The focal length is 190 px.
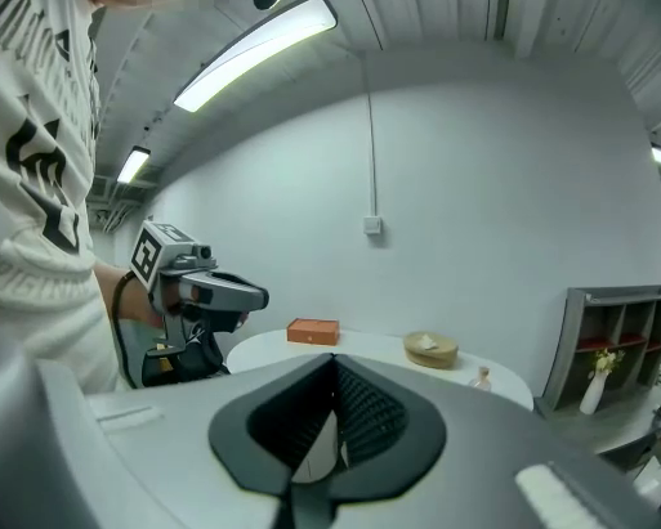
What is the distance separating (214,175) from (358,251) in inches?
67.85

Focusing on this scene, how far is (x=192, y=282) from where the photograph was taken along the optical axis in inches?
8.39

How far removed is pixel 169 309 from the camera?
0.219 m

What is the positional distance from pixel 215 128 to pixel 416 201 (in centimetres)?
230.1

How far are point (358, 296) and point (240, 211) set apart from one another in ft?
3.944

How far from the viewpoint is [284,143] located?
51.12 inches

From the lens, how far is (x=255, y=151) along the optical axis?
143.3cm

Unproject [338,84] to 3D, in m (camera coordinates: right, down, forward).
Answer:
(0.049, -1.283, 1.080)

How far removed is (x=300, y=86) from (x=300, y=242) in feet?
4.213

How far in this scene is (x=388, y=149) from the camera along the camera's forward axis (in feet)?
3.183

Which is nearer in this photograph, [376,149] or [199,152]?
[376,149]

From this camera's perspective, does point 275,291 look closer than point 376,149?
No

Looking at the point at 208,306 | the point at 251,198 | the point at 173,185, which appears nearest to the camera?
the point at 208,306

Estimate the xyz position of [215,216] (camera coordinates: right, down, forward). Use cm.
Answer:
(-112.0, -46.1, 171.4)

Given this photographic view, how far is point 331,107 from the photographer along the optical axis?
1.112 metres

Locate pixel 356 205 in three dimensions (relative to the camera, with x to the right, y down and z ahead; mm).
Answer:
(146, -338, 1072)

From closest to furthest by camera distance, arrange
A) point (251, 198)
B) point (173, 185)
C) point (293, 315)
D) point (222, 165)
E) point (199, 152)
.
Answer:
point (293, 315), point (251, 198), point (222, 165), point (199, 152), point (173, 185)

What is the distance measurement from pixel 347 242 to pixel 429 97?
3.295 ft

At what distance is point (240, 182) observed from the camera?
1530 mm

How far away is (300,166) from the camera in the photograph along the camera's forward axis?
1.233 metres

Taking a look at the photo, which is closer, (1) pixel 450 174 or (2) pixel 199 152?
(1) pixel 450 174

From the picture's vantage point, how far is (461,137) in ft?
2.586

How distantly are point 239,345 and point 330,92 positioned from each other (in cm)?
171.9
